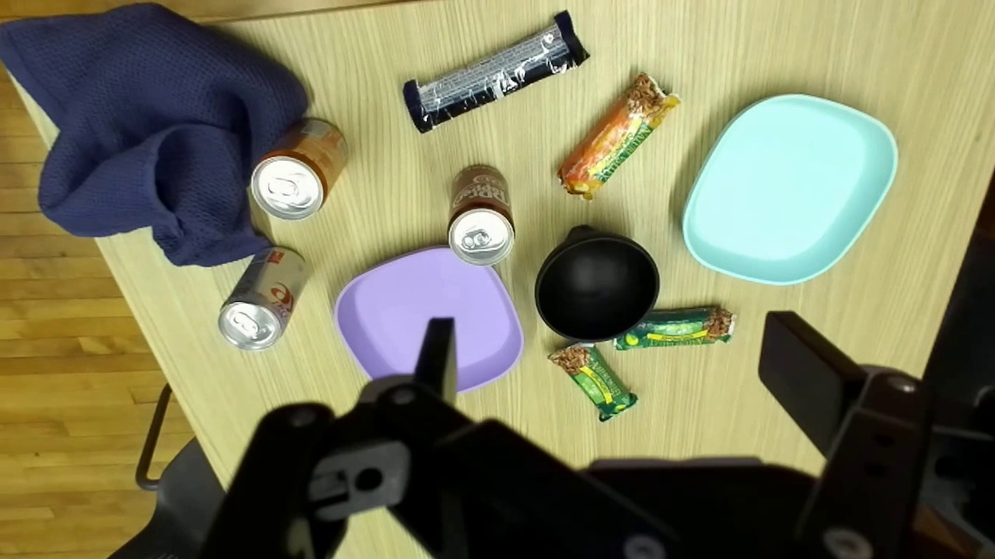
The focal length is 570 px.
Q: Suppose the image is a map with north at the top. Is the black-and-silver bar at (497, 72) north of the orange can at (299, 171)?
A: yes
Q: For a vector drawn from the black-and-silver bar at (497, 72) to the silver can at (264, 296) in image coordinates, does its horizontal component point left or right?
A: left
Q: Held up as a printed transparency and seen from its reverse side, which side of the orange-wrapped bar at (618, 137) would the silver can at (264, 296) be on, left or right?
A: right
